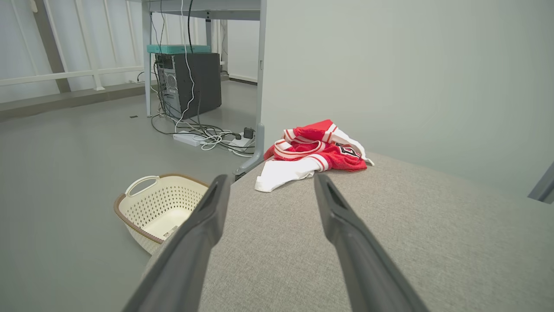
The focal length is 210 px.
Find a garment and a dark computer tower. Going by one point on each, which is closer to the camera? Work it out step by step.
Garment: at (316, 147), depth ≈ 41.4 cm
Dark computer tower: at (175, 83), depth ≈ 148.9 cm
Compare the depths: 41.4 < 148.9
Closer to the camera: garment
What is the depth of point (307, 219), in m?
0.294
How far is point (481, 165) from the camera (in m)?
0.641
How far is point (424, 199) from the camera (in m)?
0.341
